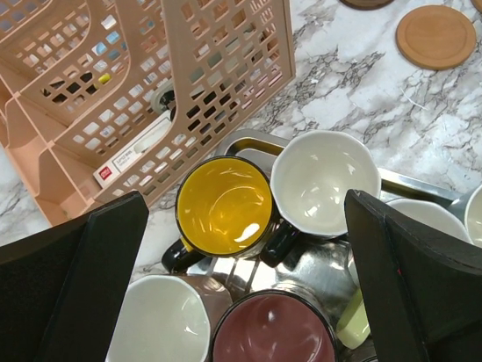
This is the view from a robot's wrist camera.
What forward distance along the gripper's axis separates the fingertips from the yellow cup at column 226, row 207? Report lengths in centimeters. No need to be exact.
About 11 centimeters, forward only.
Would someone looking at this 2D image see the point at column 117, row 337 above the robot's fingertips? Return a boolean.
False.
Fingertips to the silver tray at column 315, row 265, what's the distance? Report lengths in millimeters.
My estimate: 230 millimeters.
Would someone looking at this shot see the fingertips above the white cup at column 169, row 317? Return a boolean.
True.
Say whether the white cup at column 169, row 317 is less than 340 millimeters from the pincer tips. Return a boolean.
true
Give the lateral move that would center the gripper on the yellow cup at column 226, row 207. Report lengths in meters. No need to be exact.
0.03 meters to the left, approximately.
